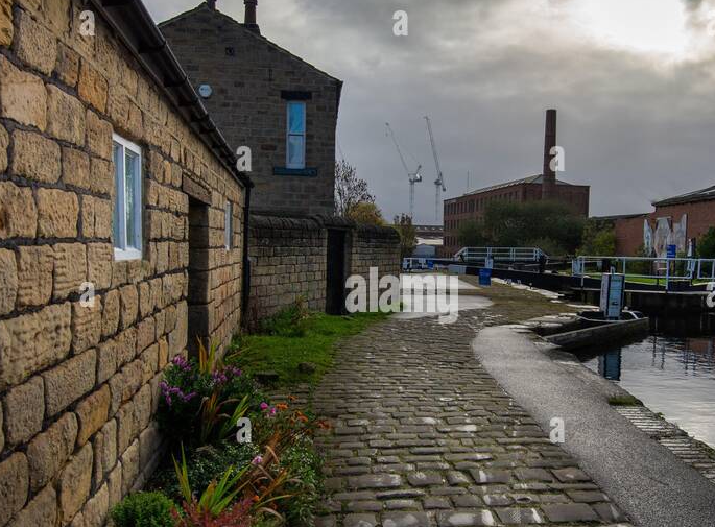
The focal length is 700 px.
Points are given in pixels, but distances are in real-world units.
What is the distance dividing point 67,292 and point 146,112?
6.62ft

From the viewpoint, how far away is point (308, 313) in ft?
48.4

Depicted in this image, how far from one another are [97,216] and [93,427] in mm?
1034

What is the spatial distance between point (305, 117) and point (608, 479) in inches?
657

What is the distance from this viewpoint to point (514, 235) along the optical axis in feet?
206

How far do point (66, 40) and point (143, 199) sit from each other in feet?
5.62

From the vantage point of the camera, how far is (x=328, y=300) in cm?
1696

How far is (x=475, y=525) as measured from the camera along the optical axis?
4222 mm

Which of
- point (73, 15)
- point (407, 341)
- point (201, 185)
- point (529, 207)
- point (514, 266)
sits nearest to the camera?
point (73, 15)

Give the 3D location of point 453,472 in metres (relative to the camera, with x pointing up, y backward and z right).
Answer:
(-1.61, -5.22, 0.74)

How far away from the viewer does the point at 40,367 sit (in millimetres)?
2758

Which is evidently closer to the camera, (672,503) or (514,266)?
(672,503)

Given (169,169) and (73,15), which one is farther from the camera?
(169,169)

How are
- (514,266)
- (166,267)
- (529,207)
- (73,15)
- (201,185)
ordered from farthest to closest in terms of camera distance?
(529,207) > (514,266) > (201,185) > (166,267) > (73,15)

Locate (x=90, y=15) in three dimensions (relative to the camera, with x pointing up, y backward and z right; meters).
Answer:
(1.15, -3.52, -1.24)

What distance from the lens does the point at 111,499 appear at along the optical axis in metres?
3.69

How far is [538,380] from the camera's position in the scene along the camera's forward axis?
352 inches

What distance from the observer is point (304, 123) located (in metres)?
20.4

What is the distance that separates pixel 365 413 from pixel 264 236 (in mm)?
6389

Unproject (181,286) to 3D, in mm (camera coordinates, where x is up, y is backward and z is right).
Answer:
(-219, -6266, -1540)

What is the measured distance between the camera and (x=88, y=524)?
3269 mm

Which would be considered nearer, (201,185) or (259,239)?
(201,185)

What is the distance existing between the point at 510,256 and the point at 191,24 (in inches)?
1237
